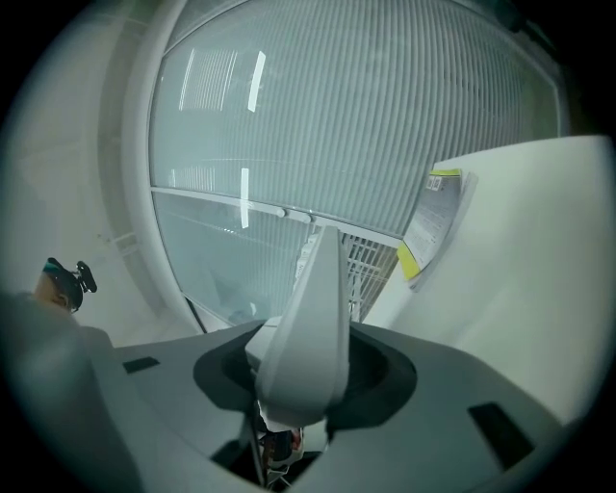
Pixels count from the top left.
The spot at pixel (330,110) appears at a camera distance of 27 cm.
